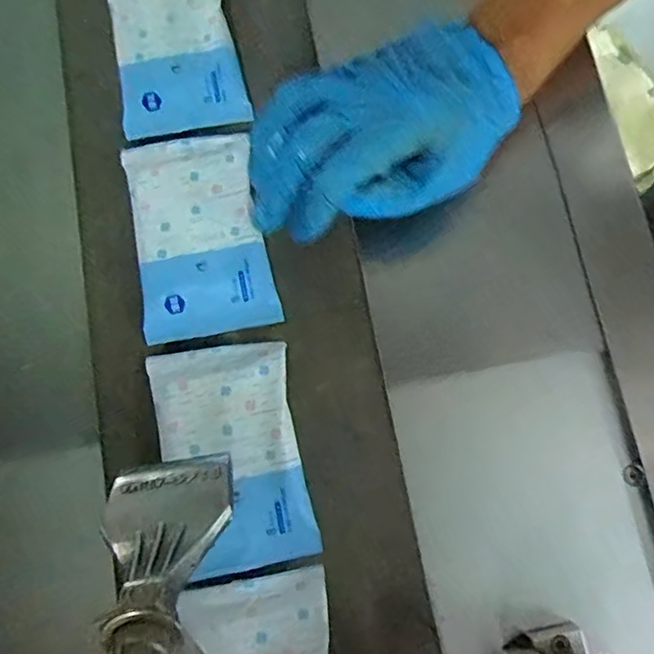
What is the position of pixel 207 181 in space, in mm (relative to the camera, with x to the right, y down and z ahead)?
(-79, -95, 378)

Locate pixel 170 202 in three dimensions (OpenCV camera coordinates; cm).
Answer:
(-10.2, -8.1, 37.4)

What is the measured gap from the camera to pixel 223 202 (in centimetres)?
37.3

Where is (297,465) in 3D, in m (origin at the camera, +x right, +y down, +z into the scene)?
(-0.017, 0.082, 0.342)

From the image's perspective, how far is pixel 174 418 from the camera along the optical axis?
34.6cm

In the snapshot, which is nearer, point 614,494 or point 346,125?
point 346,125

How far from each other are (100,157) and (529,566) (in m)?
0.386

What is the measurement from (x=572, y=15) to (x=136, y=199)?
290 millimetres

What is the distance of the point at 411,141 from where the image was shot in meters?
0.312

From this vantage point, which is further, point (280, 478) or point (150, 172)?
point (150, 172)

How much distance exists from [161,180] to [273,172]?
0.086 meters

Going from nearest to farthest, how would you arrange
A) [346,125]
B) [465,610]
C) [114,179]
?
[346,125] < [465,610] < [114,179]

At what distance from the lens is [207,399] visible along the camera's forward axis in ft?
1.131

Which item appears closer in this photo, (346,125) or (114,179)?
(346,125)

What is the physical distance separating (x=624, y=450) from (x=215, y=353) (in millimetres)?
267

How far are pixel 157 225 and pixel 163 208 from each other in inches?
0.48

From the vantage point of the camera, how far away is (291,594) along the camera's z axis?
1.072 ft

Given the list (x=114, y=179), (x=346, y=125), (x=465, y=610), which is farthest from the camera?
(x=114, y=179)

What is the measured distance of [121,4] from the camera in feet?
1.328

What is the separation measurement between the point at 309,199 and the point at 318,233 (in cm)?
2.1

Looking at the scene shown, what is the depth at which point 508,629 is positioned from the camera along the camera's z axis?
0.344 m

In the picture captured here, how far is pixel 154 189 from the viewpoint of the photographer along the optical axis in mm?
377

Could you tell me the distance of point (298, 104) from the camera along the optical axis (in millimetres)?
323
